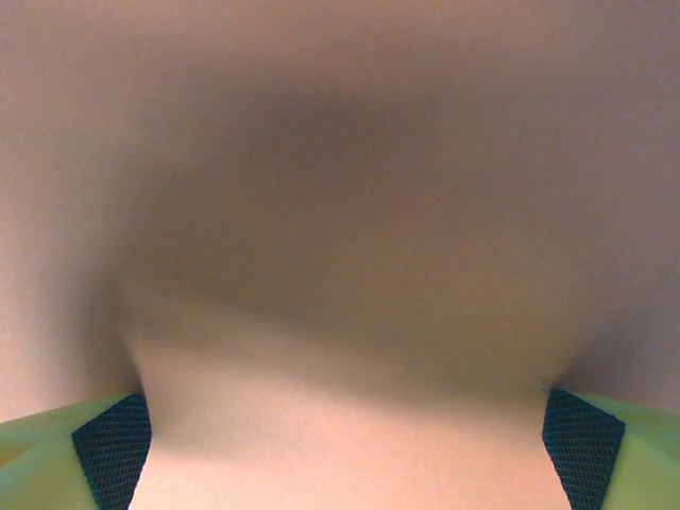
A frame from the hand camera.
Work out how far the spot at (250, 335) is from the camera's viewpoint. Answer in cm. Round it. Answer in JSON. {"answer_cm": 9}
What is the distance between the spot at (276, 441) and the spot at (446, 470), measured point to point (cm)? Round it. Answer in JSON. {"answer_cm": 4}
Which of the spot at (48, 27) or the spot at (276, 441) is the shorter distance from the camera? Answer in JSON. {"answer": "spot at (48, 27)"}
nearer the camera? the spot at (101, 95) or the spot at (446, 470)
Answer in JSON. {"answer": "spot at (101, 95)"}
